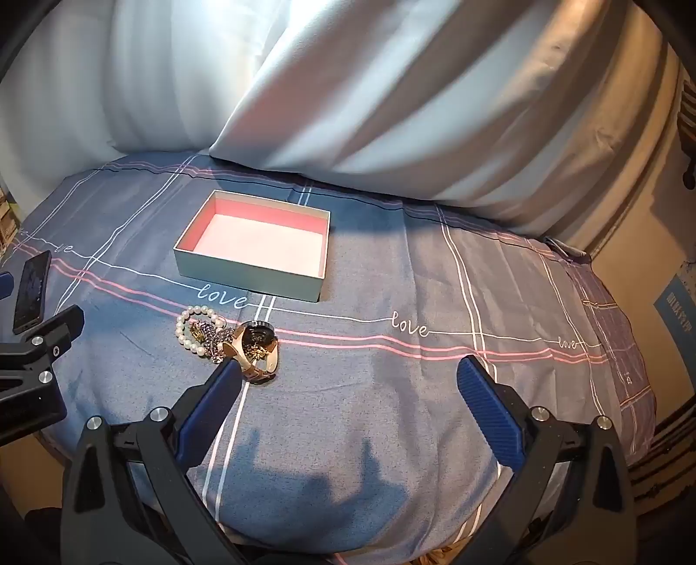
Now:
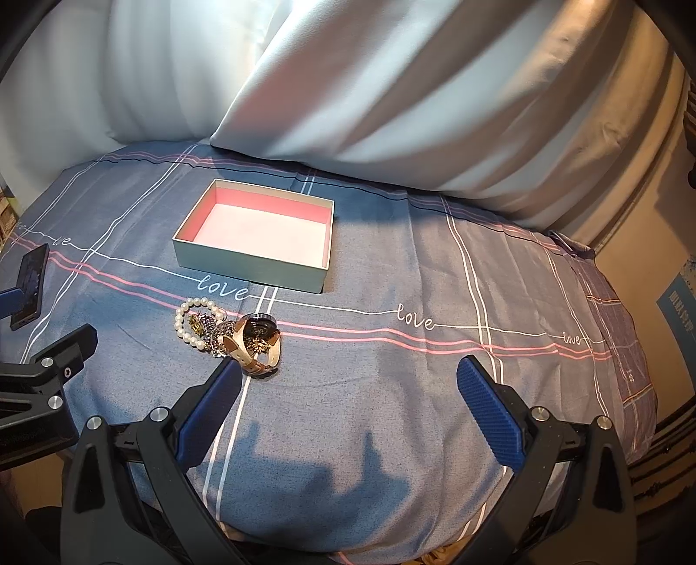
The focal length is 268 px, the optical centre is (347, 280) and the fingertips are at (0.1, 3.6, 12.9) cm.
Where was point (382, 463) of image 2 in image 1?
[377, 466]
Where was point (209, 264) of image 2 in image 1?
[209, 273]
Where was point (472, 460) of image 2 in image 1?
[467, 464]
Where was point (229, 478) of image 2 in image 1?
[228, 480]
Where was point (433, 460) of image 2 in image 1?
[428, 463]
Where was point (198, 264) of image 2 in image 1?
[198, 274]
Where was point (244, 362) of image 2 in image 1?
[244, 367]
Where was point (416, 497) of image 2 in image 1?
[411, 499]
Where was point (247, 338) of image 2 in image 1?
[246, 345]
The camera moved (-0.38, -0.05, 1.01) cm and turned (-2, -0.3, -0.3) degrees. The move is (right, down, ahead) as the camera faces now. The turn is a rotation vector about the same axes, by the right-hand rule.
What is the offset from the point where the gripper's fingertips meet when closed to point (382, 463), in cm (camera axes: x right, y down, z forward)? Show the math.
Match in image 1: (377, 466)
Lens distortion: too large to triangulate
Estimated depth ≈ 20.7 cm
Right of the camera ≈ 3.3 cm
Down from the camera ≈ 17.2 cm
Offset = (right, down, depth) − fingertips = (3.3, 17.2, 20.7) − (0.1, 3.6, 12.9) = (3.2, 13.6, 7.8) cm
Between the fingers? no
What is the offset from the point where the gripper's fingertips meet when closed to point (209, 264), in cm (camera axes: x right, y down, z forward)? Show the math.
Match in image 1: (209, 273)
Lens distortion: too large to triangulate
Estimated depth ≈ 30.4 cm
Right of the camera ≈ -17.4 cm
Down from the camera ≈ -2.1 cm
Offset = (right, down, depth) − fingertips = (-17.4, -2.1, 30.4) − (0.1, 3.6, 12.9) = (-17.5, -5.7, 17.5) cm
Between the fingers? no
